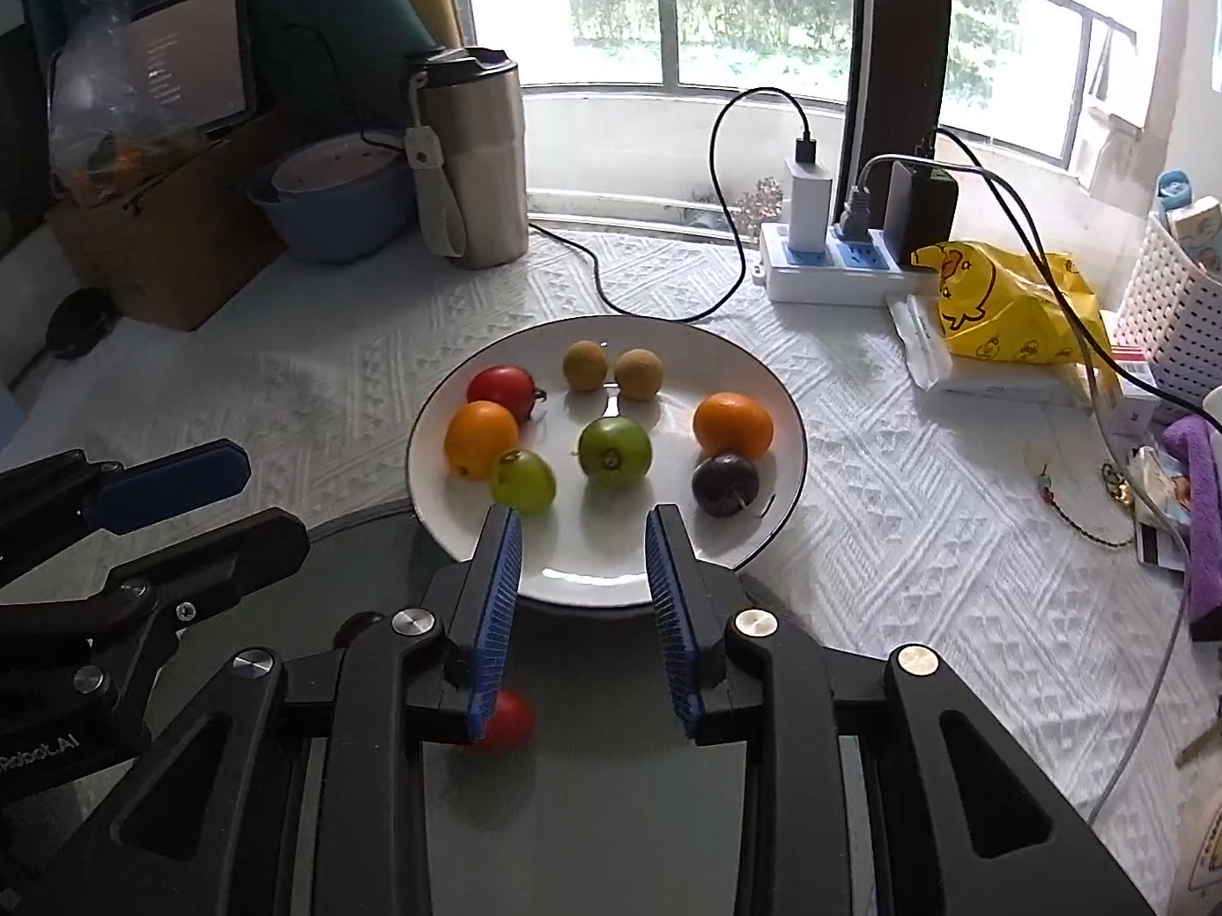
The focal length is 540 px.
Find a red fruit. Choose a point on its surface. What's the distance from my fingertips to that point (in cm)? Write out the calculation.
Where the fingertips would meet: at (586, 528), depth ≈ 12.9 cm
Red fruit: at (500, 389), depth ≈ 26.3 cm
Ahead = object depth − fingertip depth = 26.3 − 12.9 = 13.4 cm
Right of the fingertips ≈ -4.1 cm
Down from the fingertips ≈ -3.1 cm
Distance = √(ahead² + right² + down²) = √(13.4² + (-4.1)² + (-3.1)²) = 14.4 cm
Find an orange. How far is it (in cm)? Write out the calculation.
Position in the image: (482, 437)
Opposite edges: (449, 470), (506, 410)
Size in pixels = √((506 − 449)² + (470 − 410)²) = 83 px
Actual size ≈ 3.8 cm
Depth = focal length × actual size ÷ size in pixels = 540 × 3.8 ÷ 83 = 24.7 cm
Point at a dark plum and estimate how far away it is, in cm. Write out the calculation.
Position in the image: (725, 483)
Opposite edges: (696, 499), (756, 469)
Size in pixels = √((756 − 696)² + (499 − 469)²) = 67 px
Actual size ≈ 2.8 cm
Depth = focal length × actual size ÷ size in pixels = 540 × 2.8 ÷ 67 = 22.6 cm
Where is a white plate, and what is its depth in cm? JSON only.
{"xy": [792, 470], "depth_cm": 21.3}
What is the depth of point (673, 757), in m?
0.15
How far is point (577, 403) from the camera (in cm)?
28.7
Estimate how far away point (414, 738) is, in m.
0.06
